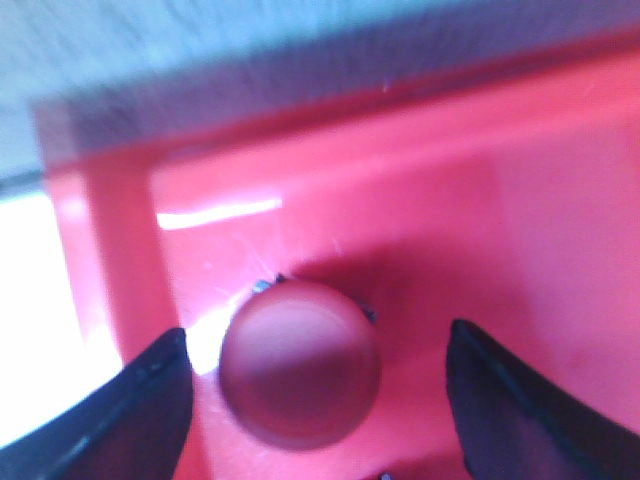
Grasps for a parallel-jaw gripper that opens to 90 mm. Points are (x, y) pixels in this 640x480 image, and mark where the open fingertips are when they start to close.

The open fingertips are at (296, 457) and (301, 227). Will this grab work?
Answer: Yes

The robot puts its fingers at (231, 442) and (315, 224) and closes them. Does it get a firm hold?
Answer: Yes

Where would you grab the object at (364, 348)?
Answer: [[206, 305], [409, 378]]

